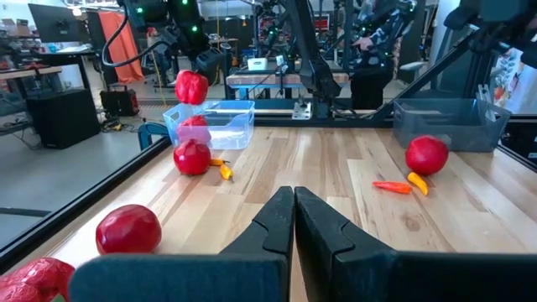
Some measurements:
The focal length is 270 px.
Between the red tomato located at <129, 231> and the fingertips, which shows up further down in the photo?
the red tomato located at <129, 231>
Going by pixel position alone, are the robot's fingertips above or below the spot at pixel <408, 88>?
below
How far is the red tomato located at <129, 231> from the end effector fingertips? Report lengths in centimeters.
24.9 cm
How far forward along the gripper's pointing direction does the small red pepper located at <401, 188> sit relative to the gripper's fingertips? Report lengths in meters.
0.283 m
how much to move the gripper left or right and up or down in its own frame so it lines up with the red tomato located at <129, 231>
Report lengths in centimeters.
16.1 cm to the left, 12.2 cm down
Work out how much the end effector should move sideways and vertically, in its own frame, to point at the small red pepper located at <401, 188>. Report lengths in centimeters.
19.4 cm to the right, 14.0 cm down
